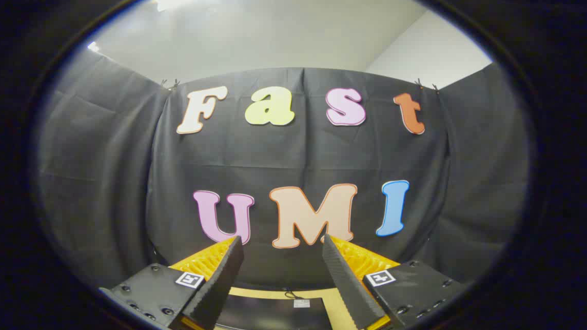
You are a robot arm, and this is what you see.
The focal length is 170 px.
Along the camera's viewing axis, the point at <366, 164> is 68.4 centimetres out.
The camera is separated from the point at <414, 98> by 74.7 centimetres.
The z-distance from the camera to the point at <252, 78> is 80.5 centimetres.
